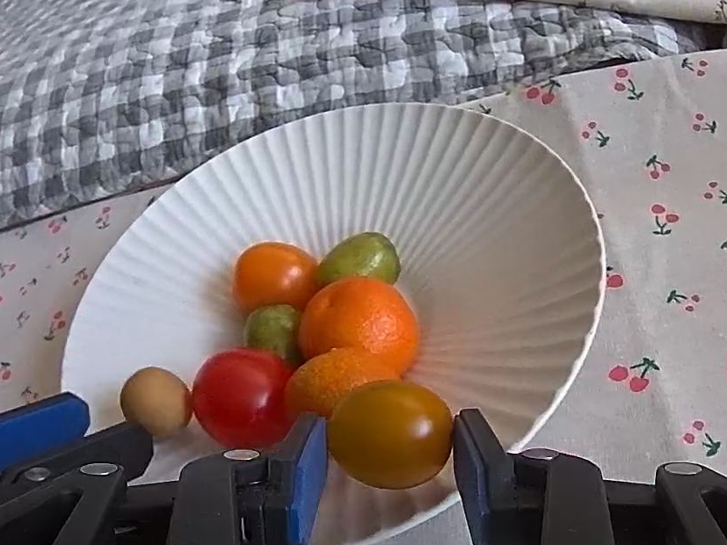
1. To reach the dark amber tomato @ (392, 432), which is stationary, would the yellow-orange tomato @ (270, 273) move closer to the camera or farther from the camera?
closer
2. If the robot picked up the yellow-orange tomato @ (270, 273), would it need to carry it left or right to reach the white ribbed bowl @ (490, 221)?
right
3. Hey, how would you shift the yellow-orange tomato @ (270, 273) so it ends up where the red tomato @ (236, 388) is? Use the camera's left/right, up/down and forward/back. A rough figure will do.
2 millimetres left, then 38 millimetres down, then 53 millimetres back
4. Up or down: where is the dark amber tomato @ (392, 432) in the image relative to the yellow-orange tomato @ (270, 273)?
down
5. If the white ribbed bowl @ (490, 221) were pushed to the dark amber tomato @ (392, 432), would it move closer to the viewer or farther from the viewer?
closer
